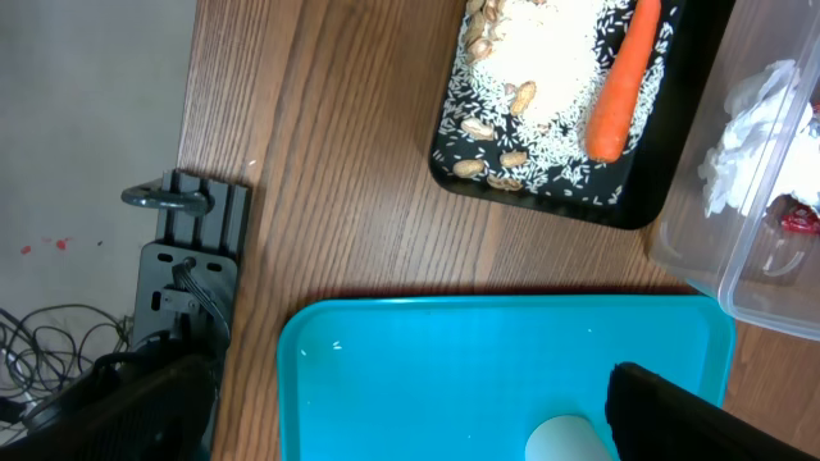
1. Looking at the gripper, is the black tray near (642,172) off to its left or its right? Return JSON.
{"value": "right"}
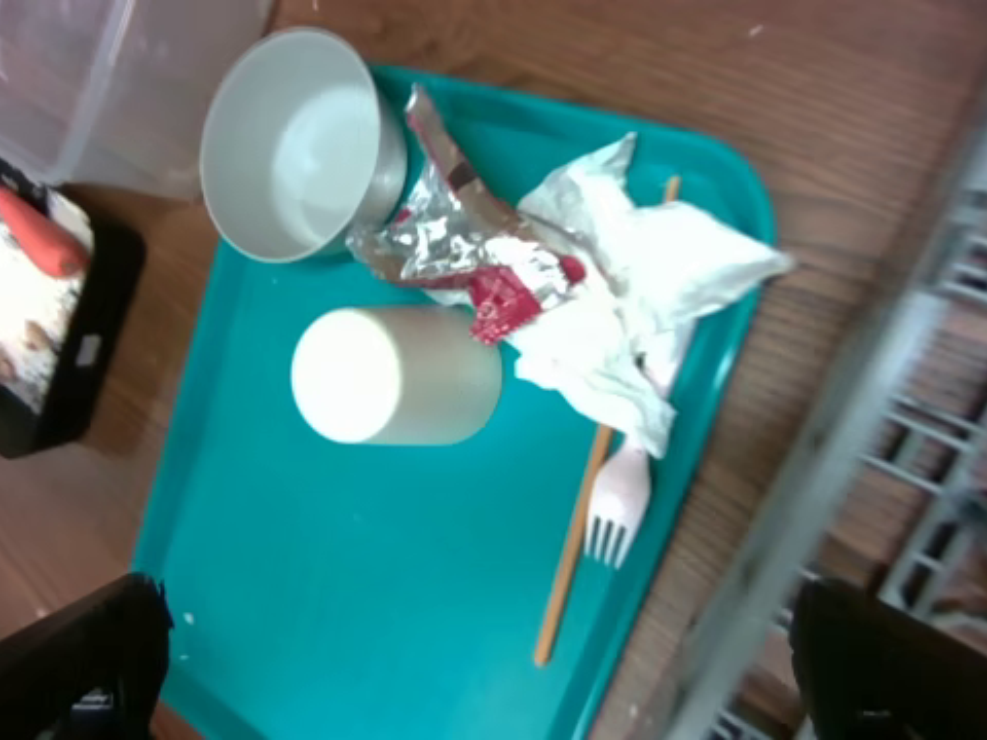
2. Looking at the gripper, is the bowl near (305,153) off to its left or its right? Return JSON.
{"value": "left"}
